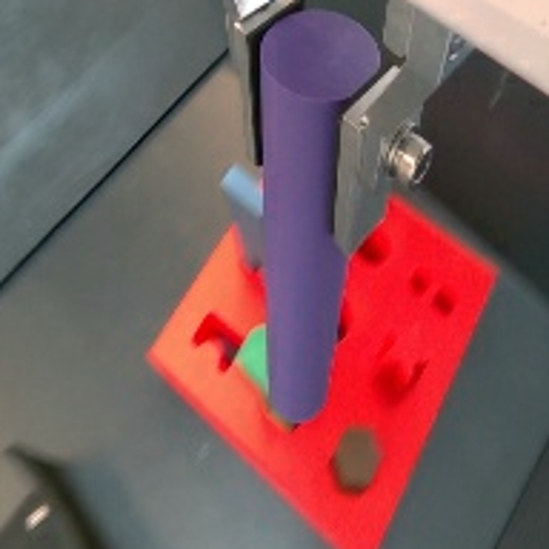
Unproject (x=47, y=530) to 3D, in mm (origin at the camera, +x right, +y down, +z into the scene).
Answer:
(-204, 173, 408)

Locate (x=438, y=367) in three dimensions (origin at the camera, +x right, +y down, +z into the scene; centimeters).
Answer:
(14.2, 6.0, 38.0)

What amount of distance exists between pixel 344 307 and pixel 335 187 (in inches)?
11.35

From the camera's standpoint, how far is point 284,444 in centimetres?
37.2

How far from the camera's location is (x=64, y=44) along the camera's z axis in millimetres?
506

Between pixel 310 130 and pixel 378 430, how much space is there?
0.290 metres

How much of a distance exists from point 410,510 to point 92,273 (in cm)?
37.3

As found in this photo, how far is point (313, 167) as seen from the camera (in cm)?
12.7

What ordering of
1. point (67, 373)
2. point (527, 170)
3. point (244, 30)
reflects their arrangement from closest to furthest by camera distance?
point (244, 30) < point (527, 170) < point (67, 373)

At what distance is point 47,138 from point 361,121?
0.493 m

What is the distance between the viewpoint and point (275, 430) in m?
0.377

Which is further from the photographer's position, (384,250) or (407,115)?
(384,250)

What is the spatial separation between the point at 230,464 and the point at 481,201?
317mm

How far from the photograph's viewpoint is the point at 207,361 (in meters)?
0.402

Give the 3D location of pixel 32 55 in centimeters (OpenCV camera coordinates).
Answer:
(-26.5, -18.1, 49.4)

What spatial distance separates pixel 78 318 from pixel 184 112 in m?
0.226

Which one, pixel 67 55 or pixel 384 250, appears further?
pixel 67 55

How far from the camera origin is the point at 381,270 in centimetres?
41.5

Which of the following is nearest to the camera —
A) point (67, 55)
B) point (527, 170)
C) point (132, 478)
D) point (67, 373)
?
point (527, 170)

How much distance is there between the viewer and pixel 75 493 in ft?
1.381

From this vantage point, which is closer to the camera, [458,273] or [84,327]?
[458,273]

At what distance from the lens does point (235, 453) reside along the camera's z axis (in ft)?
1.385

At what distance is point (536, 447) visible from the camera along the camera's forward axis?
39.8cm
